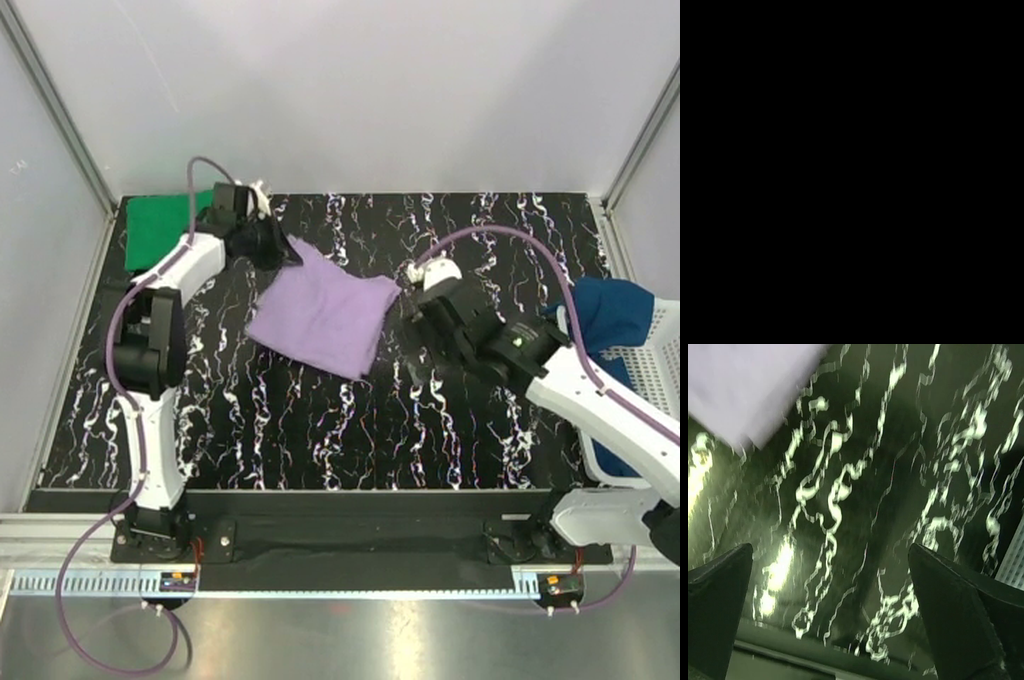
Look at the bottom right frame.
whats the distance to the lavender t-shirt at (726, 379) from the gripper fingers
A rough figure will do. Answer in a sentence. The lavender t-shirt at (726, 379) is located 245 mm from the end effector's fingertips.
